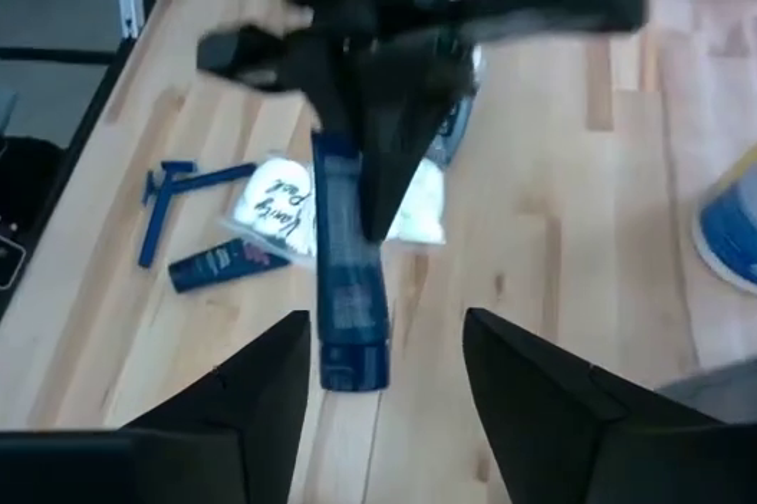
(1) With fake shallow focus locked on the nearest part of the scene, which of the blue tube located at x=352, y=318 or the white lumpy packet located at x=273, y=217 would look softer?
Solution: the white lumpy packet
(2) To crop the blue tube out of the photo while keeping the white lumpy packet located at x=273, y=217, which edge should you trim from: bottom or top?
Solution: bottom
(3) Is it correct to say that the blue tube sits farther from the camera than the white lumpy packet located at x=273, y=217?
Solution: no
